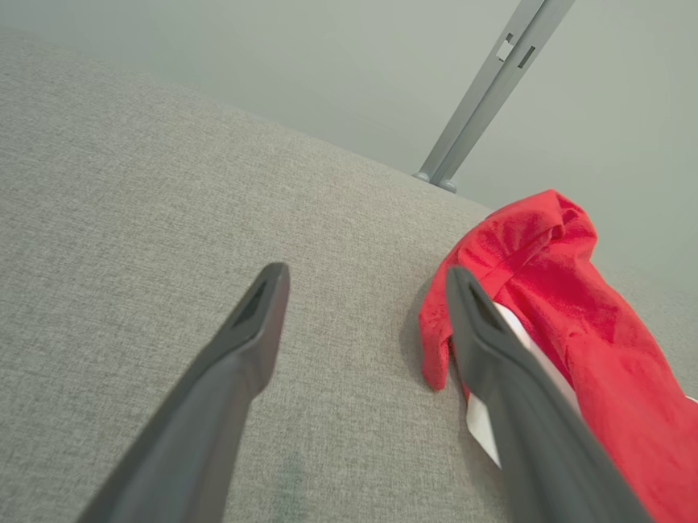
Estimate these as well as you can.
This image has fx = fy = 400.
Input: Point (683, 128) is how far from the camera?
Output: 65.5 cm or so.
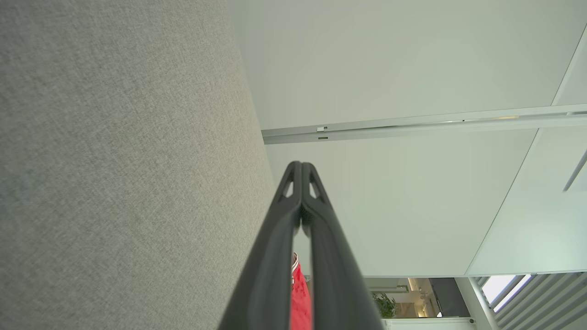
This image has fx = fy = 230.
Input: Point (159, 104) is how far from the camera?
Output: 17.5 cm or so.
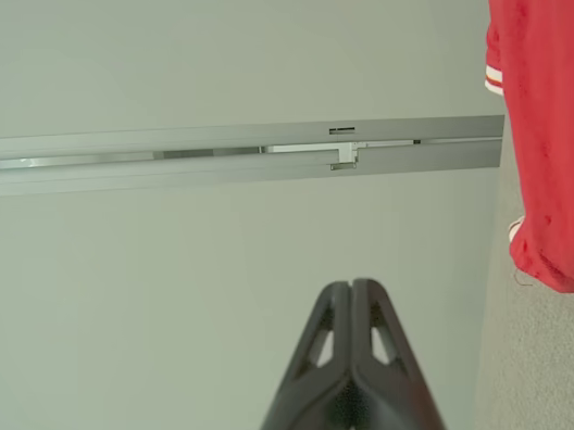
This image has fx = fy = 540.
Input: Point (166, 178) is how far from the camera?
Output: 75.8 cm or so.
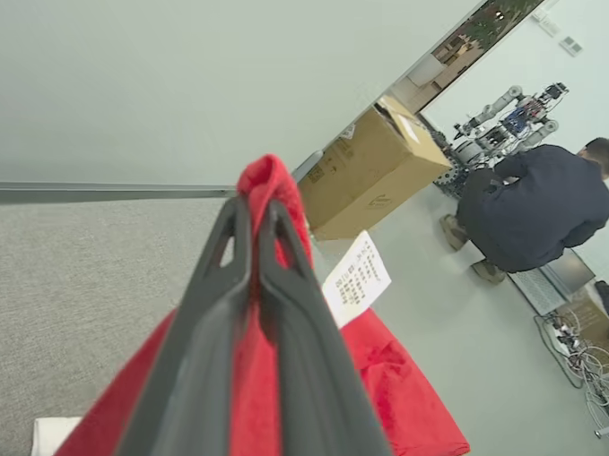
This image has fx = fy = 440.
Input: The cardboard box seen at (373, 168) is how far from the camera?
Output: 120.2 cm or so.
